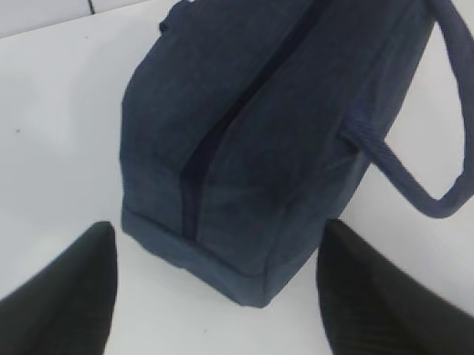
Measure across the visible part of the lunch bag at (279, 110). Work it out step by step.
True size ~ 19.6 cm
Edge pixels: (124, 187), (463, 21)
Size in the image = sqrt((463 - 124)**2 + (187 - 21)**2) = 377 px
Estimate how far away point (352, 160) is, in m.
0.193
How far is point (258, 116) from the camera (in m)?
0.183
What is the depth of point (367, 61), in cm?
19.8
